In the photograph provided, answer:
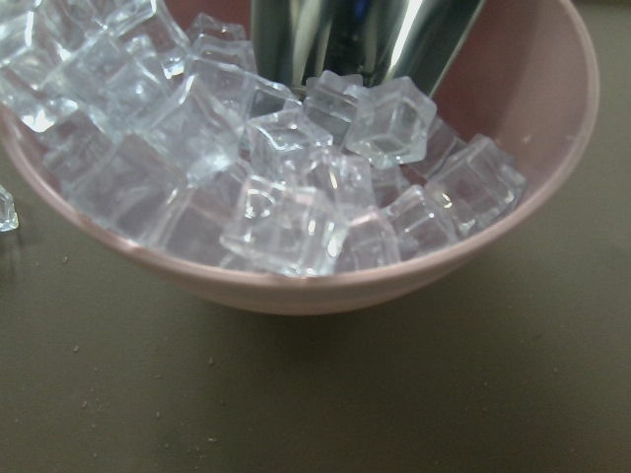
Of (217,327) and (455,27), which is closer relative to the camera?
(455,27)

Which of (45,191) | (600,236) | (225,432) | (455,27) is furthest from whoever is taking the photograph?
(600,236)

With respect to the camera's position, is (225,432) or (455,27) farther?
(225,432)

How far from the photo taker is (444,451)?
7.98 inches

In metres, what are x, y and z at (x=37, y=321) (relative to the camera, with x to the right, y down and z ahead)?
(-0.137, 0.041, 0.226)

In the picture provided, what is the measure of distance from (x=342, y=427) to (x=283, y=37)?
0.166 metres

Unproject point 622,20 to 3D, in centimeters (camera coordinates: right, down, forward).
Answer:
(19.6, -14.0, 29.0)

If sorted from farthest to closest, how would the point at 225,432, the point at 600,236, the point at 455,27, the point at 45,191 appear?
the point at 600,236, the point at 225,432, the point at 455,27, the point at 45,191

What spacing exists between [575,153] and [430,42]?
0.213 feet

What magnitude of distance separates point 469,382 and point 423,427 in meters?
0.030

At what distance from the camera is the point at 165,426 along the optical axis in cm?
20.8

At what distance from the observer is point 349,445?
0.204m

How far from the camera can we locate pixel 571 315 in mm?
224

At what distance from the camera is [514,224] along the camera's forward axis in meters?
0.133

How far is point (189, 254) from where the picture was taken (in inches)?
5.30

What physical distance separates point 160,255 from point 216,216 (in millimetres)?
29

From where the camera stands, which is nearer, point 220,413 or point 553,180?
point 553,180

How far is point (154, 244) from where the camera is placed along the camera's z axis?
133mm

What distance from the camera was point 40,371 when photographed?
21.7 cm

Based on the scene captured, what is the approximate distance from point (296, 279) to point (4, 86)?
0.336 feet

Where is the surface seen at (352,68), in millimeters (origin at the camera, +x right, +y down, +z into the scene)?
(14, -66, 178)

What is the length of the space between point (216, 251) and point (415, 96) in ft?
0.286

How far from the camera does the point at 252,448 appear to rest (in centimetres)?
20.4
